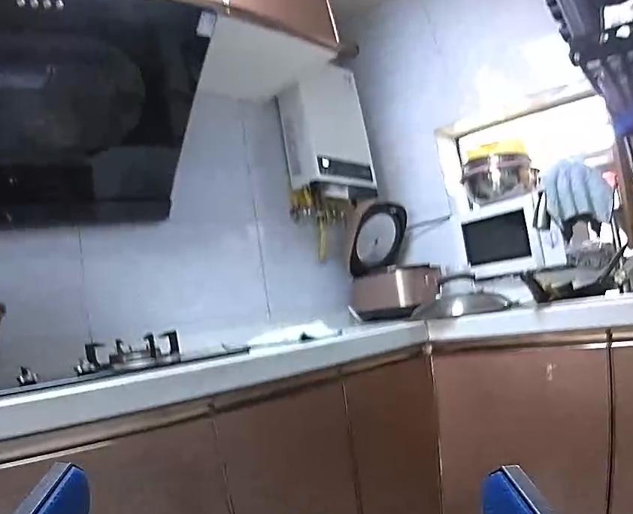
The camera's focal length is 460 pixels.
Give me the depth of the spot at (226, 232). 1.44 metres
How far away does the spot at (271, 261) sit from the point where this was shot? 1.54 metres
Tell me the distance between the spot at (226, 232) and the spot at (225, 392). 0.81 metres
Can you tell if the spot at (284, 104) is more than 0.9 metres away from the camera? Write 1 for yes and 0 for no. 1
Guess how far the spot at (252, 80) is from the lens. 1.47 metres
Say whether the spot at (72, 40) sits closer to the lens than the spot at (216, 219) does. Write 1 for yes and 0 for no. 1
